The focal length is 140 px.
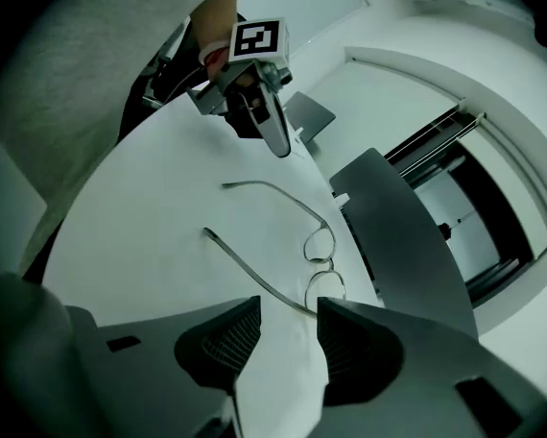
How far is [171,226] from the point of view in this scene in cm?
11.5

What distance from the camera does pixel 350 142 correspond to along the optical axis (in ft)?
2.77

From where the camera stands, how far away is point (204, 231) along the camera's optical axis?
135 mm

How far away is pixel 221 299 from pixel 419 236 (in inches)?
20.27

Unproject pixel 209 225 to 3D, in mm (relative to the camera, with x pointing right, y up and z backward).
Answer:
(-65, -6, -143)

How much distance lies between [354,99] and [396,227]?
45.15 inches

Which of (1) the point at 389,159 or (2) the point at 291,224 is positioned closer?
(2) the point at 291,224

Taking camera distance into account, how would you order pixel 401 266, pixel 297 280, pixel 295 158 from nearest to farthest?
pixel 297 280 → pixel 401 266 → pixel 295 158

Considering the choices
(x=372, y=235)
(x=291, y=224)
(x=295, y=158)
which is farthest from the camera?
(x=295, y=158)

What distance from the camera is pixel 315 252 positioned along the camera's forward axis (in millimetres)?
254

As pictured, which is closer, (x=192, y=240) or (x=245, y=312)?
(x=245, y=312)

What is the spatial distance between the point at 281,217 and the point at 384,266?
388 mm

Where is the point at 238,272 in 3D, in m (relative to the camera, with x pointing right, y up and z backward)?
(-0.035, -0.052, -0.136)

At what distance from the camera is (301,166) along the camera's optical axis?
51.6 cm

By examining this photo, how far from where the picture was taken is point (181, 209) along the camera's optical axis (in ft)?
0.43

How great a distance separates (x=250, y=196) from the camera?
215 millimetres

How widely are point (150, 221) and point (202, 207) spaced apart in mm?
55

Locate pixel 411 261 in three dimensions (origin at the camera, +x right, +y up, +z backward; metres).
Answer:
(0.402, -0.123, -0.310)

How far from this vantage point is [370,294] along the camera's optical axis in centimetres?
34.5

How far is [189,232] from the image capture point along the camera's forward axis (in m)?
0.12

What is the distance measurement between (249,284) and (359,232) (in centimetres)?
47.1

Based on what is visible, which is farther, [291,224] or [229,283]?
[291,224]

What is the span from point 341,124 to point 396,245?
3.279ft
